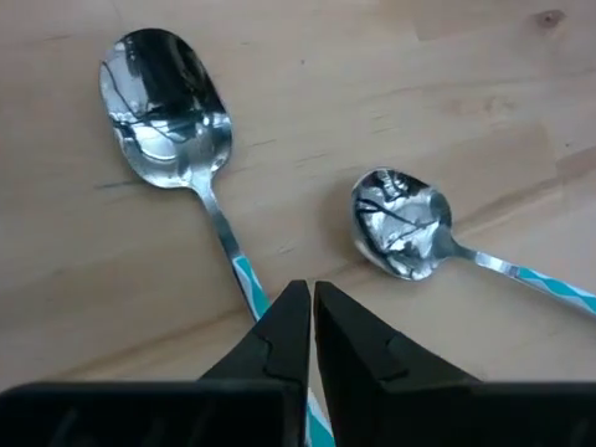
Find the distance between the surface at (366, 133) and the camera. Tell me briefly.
About 156 mm.

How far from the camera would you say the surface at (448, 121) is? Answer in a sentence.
The camera is 167 mm from the surface at (448, 121).

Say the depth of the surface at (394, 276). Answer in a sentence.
That's 156 mm.

